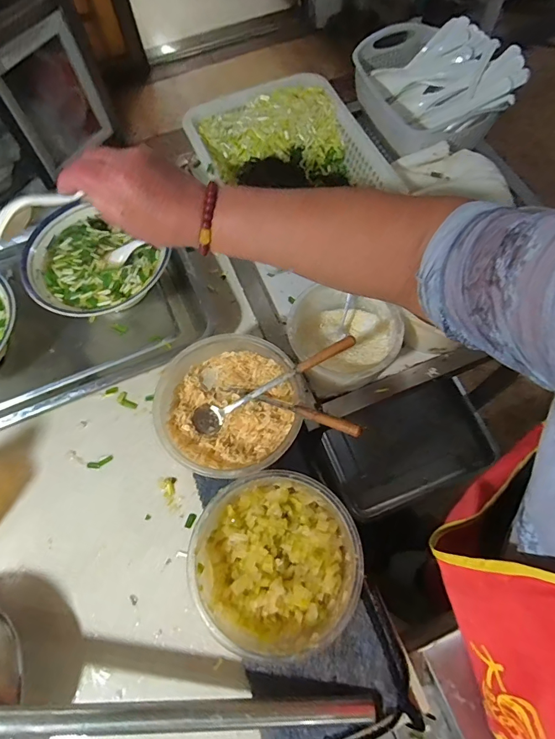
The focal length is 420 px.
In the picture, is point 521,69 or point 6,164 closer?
point 521,69

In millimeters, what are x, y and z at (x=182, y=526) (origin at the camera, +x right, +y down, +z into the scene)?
(-112, 186, 494)

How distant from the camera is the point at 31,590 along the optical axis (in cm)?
47.0

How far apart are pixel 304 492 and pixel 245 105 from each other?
62.3 centimetres

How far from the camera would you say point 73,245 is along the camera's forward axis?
23.31 inches

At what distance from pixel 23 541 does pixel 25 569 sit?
3.2 cm

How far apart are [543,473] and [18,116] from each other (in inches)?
83.18

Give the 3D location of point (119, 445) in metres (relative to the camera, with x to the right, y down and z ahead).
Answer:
(-0.202, 0.097, 0.536)

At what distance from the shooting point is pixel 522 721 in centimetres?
31.0

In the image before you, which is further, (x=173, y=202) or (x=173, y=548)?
(x=173, y=548)

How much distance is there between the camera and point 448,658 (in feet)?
1.452

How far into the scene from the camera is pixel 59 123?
1.916m

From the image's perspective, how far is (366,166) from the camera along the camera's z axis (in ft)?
2.095

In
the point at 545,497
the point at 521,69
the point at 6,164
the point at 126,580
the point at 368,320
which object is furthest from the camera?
the point at 6,164

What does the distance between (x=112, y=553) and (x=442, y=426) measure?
2.543 feet

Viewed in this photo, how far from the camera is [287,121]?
65.6cm

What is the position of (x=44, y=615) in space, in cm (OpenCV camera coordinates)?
(-25.4, 26.9, 45.7)

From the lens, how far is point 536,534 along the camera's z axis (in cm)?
25.2

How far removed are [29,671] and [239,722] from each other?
8.74 inches

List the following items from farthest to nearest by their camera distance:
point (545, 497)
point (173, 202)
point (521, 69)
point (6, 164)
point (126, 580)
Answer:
point (6, 164) → point (521, 69) → point (126, 580) → point (173, 202) → point (545, 497)

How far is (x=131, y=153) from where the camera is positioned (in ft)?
1.129

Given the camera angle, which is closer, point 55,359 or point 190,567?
point 190,567

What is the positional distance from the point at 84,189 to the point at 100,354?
0.309 meters
